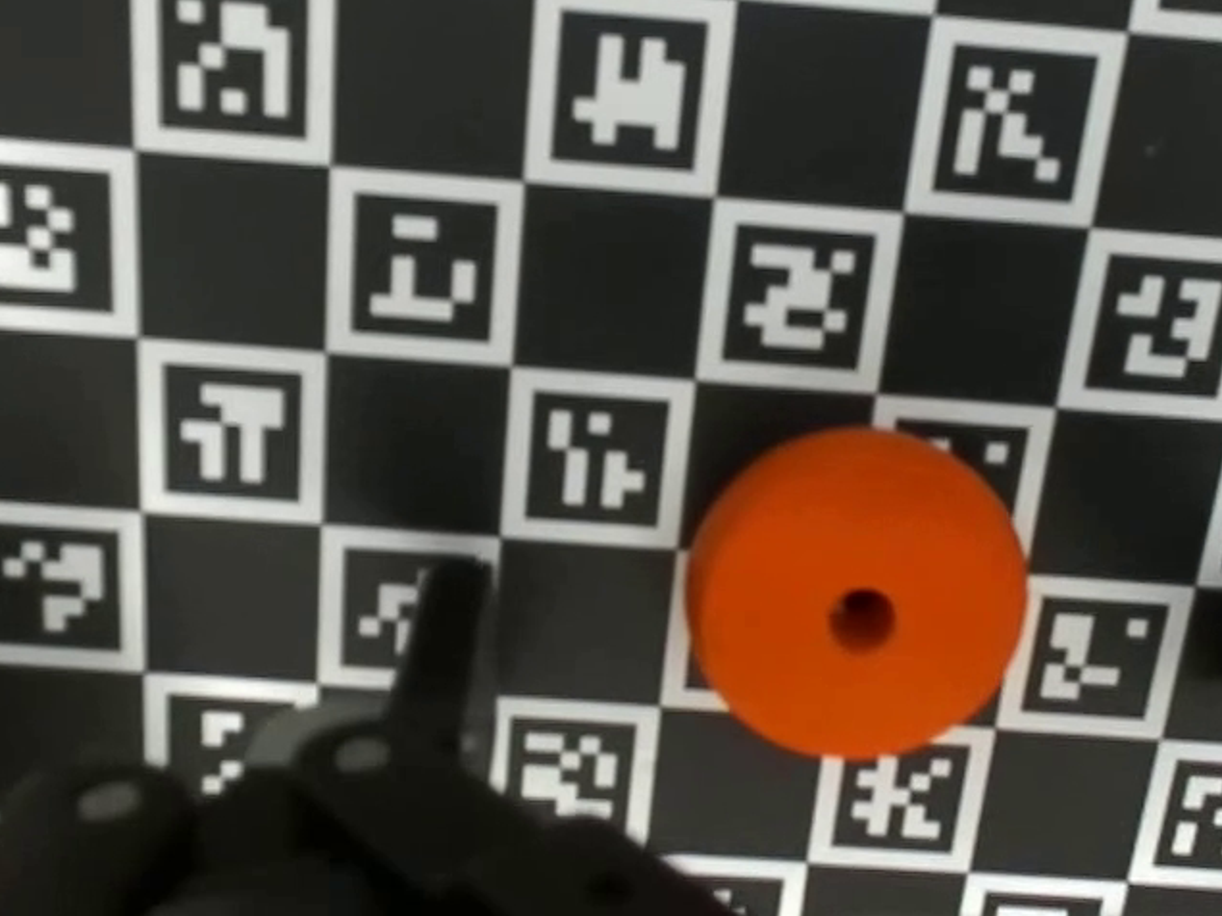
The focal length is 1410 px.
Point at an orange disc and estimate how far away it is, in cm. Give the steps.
Pixel: (857, 547)
Edge pixels: (686, 594), (1028, 594)
Size in the image = 1028 − 686 = 342 px
Real size ≈ 3.7 cm
Depth = focal length × real size ÷ size in the image = 1410 × 3.7 ÷ 342 = 15.3 cm
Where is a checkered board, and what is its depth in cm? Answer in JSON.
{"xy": [426, 279], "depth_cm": 14.9}
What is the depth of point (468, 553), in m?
0.159
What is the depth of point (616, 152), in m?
0.145
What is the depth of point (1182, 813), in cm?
17.2
